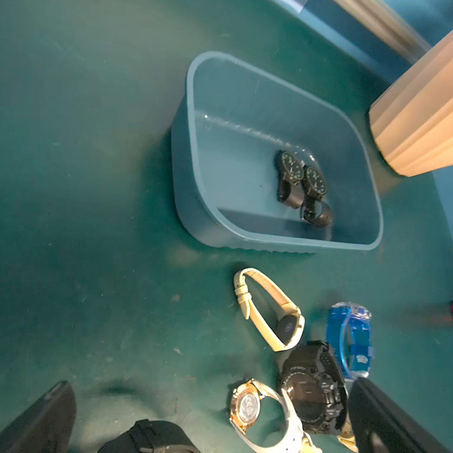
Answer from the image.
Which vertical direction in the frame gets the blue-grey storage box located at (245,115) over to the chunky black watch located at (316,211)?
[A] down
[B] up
[A] down
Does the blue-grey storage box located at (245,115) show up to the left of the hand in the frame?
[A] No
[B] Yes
[A] No
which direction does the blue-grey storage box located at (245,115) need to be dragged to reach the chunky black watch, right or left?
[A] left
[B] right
[B] right
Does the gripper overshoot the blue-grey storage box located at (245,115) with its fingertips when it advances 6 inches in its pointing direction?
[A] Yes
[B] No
[B] No
